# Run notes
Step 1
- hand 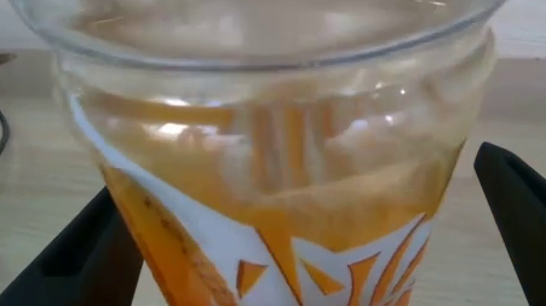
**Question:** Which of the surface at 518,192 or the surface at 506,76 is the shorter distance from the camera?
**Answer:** the surface at 518,192

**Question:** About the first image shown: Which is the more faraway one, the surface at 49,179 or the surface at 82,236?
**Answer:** the surface at 49,179

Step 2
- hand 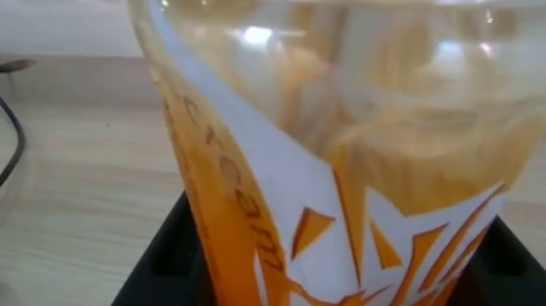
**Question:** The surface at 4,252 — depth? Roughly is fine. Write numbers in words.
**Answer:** ten inches

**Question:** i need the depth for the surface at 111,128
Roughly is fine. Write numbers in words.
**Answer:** fourteen inches

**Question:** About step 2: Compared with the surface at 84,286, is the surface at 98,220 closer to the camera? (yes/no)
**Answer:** no

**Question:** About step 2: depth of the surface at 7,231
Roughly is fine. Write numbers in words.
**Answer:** ten inches

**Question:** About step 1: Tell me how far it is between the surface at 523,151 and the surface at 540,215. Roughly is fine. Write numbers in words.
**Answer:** nine inches

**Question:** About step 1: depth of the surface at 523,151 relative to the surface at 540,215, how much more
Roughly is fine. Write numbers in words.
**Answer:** seven inches

